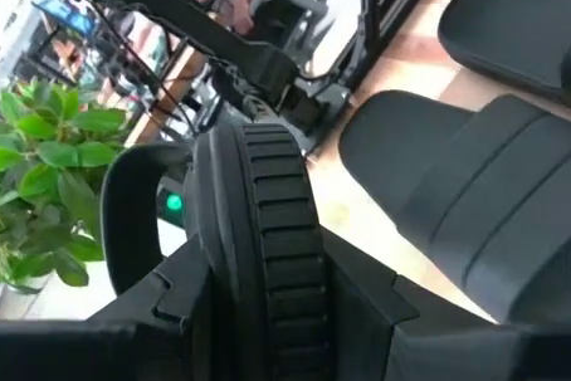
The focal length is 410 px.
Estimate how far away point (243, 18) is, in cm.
188.1
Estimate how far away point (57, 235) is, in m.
0.368
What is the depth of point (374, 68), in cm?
63.3
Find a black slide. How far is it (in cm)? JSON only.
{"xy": [498, 182], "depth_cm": 18.5}
